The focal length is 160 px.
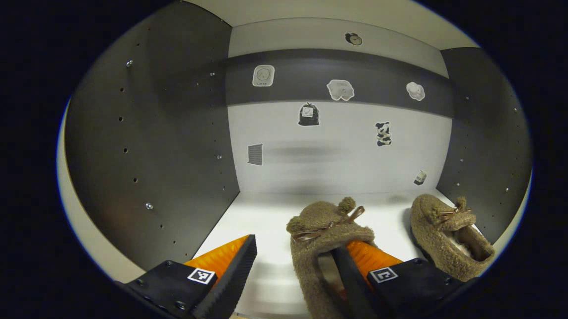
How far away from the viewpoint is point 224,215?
279 millimetres

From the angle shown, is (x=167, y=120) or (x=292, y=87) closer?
(x=167, y=120)

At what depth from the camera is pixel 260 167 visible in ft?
1.100

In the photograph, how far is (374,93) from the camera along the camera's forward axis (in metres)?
0.238

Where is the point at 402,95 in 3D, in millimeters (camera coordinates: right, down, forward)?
(232, -148, 226)

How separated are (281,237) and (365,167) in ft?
0.750

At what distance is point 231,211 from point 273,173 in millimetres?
127

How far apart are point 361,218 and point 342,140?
17.0 cm

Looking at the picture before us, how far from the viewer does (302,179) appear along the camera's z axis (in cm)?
33.3

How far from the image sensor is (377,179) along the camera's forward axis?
309 millimetres

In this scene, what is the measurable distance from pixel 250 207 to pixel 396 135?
1.137ft

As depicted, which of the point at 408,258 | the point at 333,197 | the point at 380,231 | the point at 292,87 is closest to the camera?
the point at 408,258

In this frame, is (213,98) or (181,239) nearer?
(181,239)

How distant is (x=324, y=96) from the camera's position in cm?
25.8

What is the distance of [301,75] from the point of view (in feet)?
0.810

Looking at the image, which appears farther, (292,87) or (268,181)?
(268,181)

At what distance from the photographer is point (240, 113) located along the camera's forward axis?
292 mm

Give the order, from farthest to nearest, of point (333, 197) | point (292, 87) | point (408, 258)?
1. point (333, 197)
2. point (292, 87)
3. point (408, 258)

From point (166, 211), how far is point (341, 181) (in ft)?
1.054

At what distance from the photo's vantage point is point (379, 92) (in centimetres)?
23.5

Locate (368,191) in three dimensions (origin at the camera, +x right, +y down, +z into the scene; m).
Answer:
(0.195, 0.083, 0.323)

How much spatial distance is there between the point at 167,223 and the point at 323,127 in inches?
11.80

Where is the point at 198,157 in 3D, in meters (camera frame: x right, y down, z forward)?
(-0.129, -0.005, 0.217)
